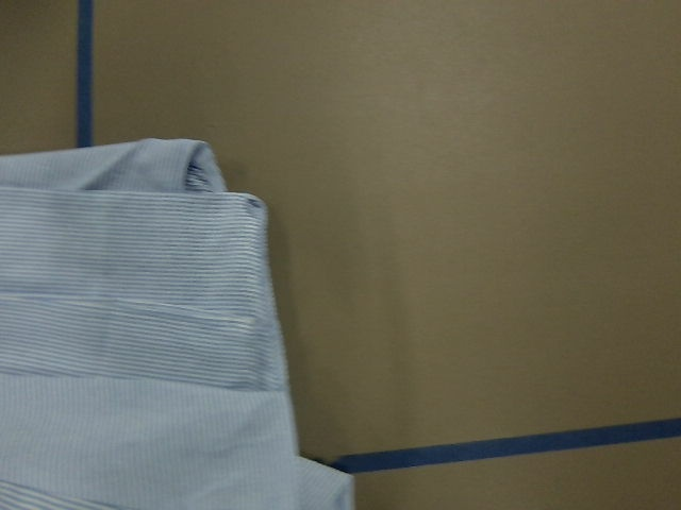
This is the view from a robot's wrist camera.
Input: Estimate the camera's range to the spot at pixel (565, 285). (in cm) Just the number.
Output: 28.8
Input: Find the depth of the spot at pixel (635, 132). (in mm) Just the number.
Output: 305
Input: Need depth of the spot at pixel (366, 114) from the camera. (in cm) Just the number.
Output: 30.6
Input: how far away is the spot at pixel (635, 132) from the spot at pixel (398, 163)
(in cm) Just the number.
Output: 14.9
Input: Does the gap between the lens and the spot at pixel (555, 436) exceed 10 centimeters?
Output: yes
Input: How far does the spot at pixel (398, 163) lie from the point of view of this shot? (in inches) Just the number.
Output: 11.8
